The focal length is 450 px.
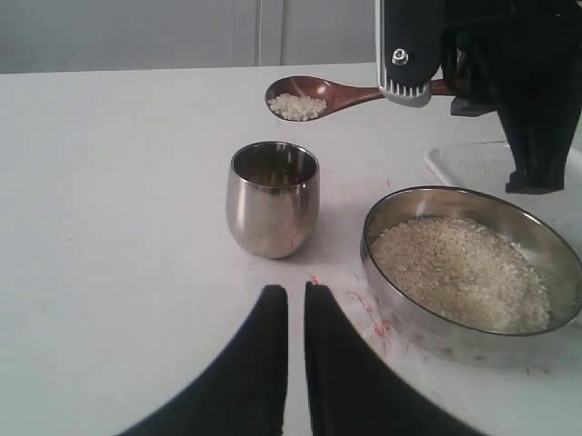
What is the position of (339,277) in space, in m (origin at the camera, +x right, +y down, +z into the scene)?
(0.049, 0.078, 0.440)

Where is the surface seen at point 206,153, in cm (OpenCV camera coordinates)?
(-10.8, -5.9, 58.4)

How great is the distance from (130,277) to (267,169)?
0.554ft

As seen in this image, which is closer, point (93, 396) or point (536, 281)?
point (93, 396)

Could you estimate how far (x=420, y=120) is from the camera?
0.702 m

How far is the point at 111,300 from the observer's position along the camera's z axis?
15.57 inches

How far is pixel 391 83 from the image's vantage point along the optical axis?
0.764 feet

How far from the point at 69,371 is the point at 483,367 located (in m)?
0.334

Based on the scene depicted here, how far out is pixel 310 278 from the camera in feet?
1.428

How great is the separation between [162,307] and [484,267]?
0.306 m

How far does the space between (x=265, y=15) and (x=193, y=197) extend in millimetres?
618

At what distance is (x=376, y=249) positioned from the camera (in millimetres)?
437

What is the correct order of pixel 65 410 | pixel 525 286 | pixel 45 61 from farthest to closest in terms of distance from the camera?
pixel 45 61, pixel 525 286, pixel 65 410

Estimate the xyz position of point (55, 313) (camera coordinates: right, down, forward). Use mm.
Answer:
(-197, 98, 381)

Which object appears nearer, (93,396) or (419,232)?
(93,396)

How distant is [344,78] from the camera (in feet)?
2.683

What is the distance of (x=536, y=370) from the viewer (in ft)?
1.308

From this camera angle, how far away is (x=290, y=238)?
419 millimetres

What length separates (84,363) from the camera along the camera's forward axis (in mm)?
351

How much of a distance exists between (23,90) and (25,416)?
519 millimetres

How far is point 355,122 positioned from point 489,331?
40.1 centimetres

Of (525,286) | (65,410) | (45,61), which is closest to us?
(65,410)
